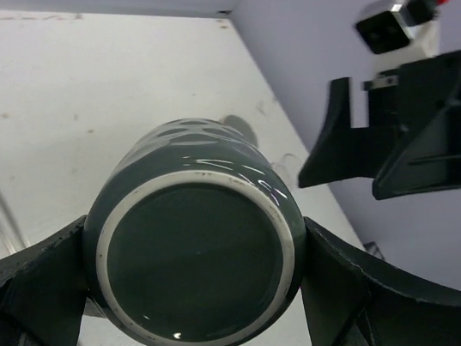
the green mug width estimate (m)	0.078
